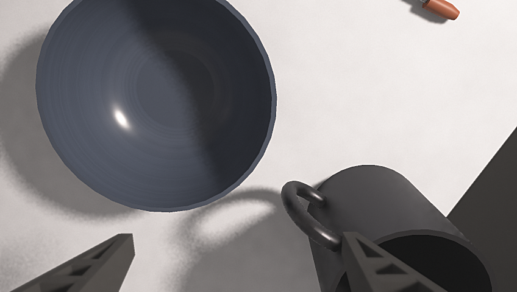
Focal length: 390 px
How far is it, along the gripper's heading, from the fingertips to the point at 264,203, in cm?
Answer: approximately 17.2 centimetres
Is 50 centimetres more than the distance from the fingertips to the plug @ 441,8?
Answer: yes
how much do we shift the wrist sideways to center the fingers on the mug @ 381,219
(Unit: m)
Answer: 0.073 metres right
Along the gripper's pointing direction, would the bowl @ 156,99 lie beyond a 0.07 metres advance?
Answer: yes
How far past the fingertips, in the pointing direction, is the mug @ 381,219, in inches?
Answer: approximately 3.5 inches
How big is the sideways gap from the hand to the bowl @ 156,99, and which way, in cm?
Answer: 6.9 centimetres left
